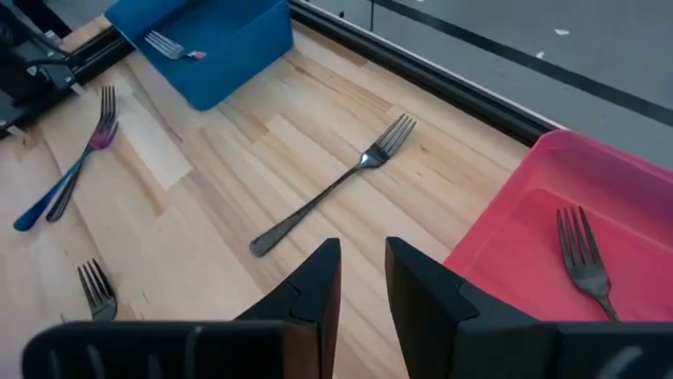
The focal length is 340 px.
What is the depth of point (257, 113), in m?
0.428
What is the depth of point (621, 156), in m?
0.239
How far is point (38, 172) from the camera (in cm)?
46.0
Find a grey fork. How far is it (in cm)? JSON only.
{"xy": [582, 258], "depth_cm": 26.2}
